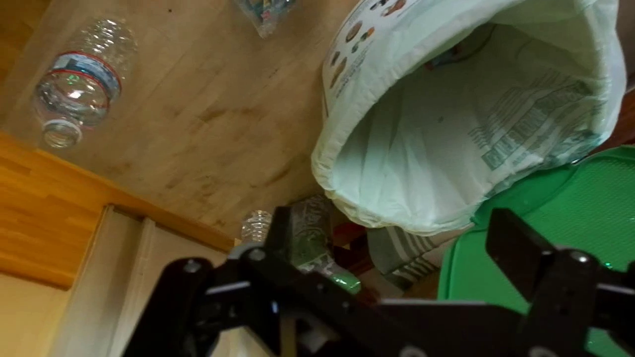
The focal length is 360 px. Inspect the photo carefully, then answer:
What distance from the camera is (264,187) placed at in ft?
2.188

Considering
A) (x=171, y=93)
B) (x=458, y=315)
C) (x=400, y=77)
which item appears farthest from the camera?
(x=171, y=93)

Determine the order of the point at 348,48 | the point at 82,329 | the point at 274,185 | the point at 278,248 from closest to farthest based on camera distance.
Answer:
the point at 278,248
the point at 348,48
the point at 274,185
the point at 82,329

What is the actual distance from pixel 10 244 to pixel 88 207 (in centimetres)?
58.4

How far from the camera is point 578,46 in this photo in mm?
294

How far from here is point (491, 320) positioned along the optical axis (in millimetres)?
90

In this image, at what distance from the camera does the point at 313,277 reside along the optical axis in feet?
0.315

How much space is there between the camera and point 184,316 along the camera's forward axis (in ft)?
0.288

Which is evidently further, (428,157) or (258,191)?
(258,191)

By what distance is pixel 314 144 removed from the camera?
61.0 cm

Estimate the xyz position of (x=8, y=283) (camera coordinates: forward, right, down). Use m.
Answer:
(2.239, -1.920, 0.640)

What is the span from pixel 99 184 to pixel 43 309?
113.2 centimetres

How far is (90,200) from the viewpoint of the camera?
189.6 centimetres

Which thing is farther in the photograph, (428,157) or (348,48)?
(428,157)

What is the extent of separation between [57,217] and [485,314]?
7.782ft

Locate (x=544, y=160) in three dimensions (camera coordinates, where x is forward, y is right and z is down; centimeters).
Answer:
(35.5, 21.8, -1.9)

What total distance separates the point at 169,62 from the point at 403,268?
459mm

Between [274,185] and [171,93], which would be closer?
[171,93]

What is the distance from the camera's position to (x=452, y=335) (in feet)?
0.279

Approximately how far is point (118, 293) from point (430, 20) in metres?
1.829

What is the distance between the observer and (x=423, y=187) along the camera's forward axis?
16.76 inches

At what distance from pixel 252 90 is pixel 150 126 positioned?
0.542ft

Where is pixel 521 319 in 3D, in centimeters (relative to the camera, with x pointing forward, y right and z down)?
(8.6, 4.8, 3.3)
